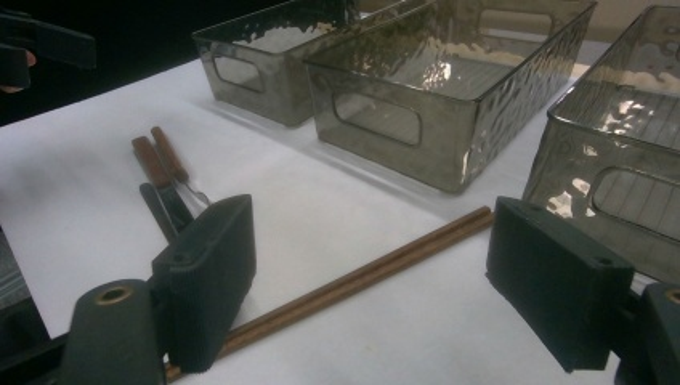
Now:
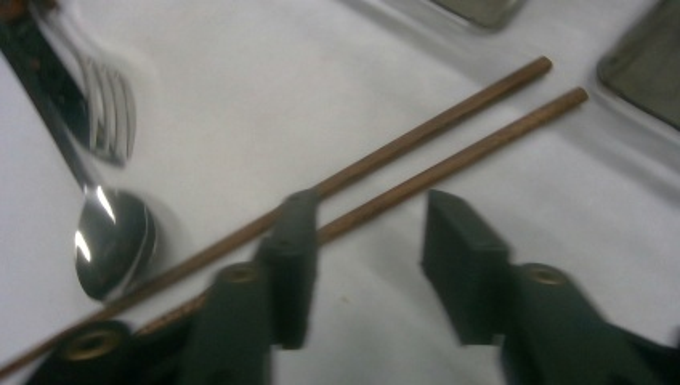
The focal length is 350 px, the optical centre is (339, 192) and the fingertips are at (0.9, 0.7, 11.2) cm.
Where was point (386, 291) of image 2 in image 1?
[392, 338]
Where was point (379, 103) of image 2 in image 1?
[387, 231]
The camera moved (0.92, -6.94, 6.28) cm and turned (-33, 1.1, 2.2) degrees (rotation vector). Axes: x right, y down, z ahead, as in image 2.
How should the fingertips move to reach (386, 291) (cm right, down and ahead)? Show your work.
Same point in image 1: (392, 338)
Lens distortion: small
With the camera's turn undone = (392, 338) rotated by (33, -1.1, -2.2) degrees = (383, 126)
Disparity in y = 126 − 291 = -165 px
Pixels from centre = 126 − 192 = -66 px
Depth = (focal length × move down − pixels from centre × move ahead) ÷ disparity = (350 × (-6.94) − (-66) × 6.28) ÷ (-165) = (-2429 − (-414.48)) ÷ (-165) = -2014.52 ÷ (-165) = 12.2 cm
Right of the camera = (x − centre x) × depth ÷ focal length = (386 − 339) × 12.2 ÷ 350 = 1.6 cm
Down from the camera = (y − centre y) × depth ÷ focal length = (291 − 192) × 12.2 ÷ 350 = 3.5 cm
Offset = (right, down, depth) − fingertips = (1.6, 3.5, 12.2) − (0.9, 0.7, 11.2) = (0.7, 2.8, 1.0) cm
Between the fingers? no
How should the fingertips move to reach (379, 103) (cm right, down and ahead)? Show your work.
Same point in image 1: (387, 231)
Lens distortion: small
With the camera's turn undone = (387, 231) rotated by (33, -1.1, -2.2) degrees = (382, 15)
Disparity in y = 15 − 103 = -88 px
Pixels from centre = 15 − 192 = -177 px
Depth = (focal length × move down − pixels from centre × move ahead) ÷ disparity = (350 × (-6.94) − (-177) × 6.28) ÷ (-88) = (-2429 − (-1111.56)) ÷ (-88) = -1317.44 ÷ (-88) = 15.0 cm
Right of the camera = (x − centre x) × depth ÷ focal length = (379 − 339) × 15.0 ÷ 350 = 1.7 cm
Down from the camera = (y − centre y) × depth ÷ focal length = (103 − 192) × 15.0 ÷ 350 = -3.8 cm
Offset = (right, down, depth) − fingertips = (1.7, -3.8, 15.0) − (0.9, 0.7, 11.2) = (0.8, -4.5, 3.8) cm
Between the fingers? no
